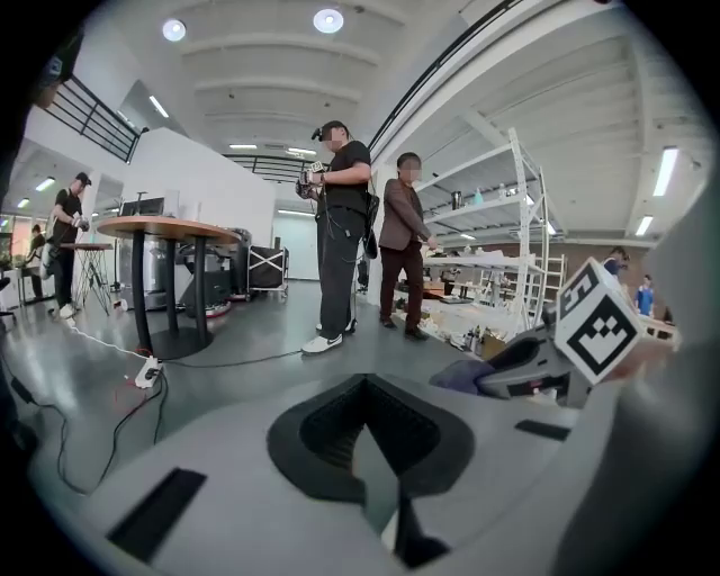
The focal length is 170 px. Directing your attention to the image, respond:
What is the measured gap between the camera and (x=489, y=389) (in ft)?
0.514

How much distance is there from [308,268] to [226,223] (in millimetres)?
3167

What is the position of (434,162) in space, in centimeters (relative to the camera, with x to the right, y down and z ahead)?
(128.3, -225.0, 245.9)

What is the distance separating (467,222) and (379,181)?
167.3cm

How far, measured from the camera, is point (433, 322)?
7.197ft

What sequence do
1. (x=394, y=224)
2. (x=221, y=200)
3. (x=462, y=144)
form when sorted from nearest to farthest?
(x=394, y=224)
(x=462, y=144)
(x=221, y=200)

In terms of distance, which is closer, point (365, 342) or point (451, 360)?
point (451, 360)

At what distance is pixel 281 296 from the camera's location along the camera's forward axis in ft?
7.484

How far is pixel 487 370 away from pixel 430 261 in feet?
5.077

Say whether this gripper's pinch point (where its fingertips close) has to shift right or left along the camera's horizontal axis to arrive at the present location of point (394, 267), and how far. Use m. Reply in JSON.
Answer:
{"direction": "right", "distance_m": 0.272}

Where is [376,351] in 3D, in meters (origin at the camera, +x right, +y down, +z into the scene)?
(0.100, 0.443, 1.165)

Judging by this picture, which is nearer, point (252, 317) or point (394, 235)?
point (394, 235)

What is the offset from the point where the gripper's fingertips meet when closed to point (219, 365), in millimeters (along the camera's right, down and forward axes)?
(-797, 367, 623)

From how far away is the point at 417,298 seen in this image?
144.0 cm

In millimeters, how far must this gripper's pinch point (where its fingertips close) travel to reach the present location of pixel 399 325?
1751

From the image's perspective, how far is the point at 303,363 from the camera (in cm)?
92.0

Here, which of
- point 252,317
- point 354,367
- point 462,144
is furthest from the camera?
point 462,144

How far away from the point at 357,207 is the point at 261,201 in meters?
2.626

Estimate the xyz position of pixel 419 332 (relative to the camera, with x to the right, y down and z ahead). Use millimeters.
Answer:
(519, 394, 1483)

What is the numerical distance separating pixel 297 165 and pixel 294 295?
152.06 inches

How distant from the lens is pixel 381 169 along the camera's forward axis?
2.426 meters

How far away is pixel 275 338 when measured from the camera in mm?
1196

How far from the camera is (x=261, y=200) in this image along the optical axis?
2.651 meters

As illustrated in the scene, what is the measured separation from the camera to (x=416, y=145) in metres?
1.862

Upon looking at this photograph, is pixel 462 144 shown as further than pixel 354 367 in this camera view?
Yes

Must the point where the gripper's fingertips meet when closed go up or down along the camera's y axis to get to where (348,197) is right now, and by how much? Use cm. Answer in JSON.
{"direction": "up", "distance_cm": 67.3}

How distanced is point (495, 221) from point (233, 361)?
231.4 centimetres
